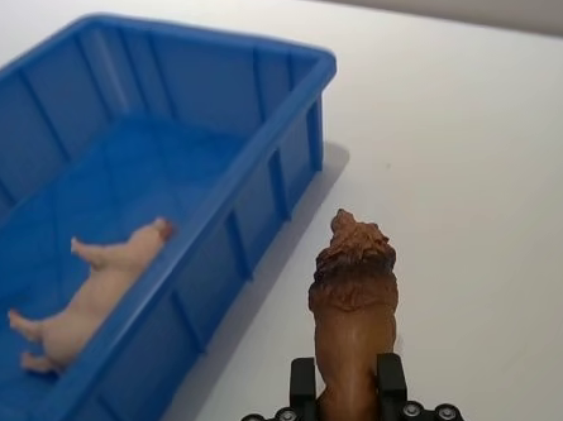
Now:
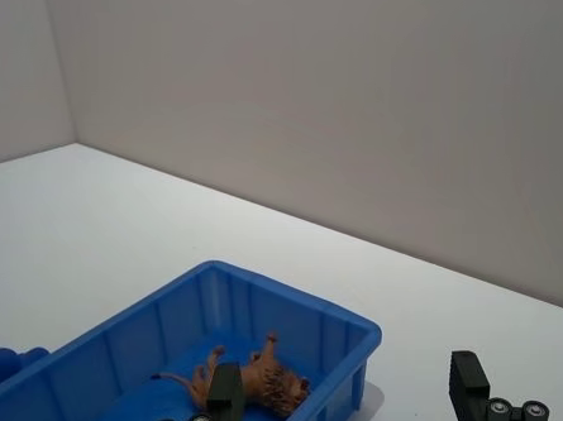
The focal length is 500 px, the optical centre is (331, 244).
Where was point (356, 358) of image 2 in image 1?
[304, 93]
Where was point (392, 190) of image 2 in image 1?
out of view
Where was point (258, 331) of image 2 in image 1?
[179, 104]
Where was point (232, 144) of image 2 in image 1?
out of view
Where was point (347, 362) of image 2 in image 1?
[292, 99]
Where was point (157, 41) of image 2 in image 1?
out of view
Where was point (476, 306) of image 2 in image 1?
[440, 46]
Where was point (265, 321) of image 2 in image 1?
[183, 87]
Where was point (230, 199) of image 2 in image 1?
out of view
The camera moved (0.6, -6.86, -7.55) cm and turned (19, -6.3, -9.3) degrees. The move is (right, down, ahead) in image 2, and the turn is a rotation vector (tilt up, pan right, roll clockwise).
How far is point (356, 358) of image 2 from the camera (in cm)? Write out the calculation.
Same point in image 1: (304, 93)
Lens distortion: small
Without the rotation = (304, 93) rotated by (-19, 6.3, 9.3) degrees = (370, 265)
Disparity in y = 265 - 358 = -93 px
Pixels from centre = 265 - 244 = 21 px
Depth = (focal length · move down - pixels from centre · move ahead) / disparity = (500 · (-6.86) - 21 · (-7.55)) / (-93) = (-3430 - (-158.55)) / (-93) = -3271.45 / (-93) = 35.2 cm
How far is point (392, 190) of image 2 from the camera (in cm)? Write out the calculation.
Same point in image 1: out of view, so can't triangulate
Depth ≈ 58.6 cm
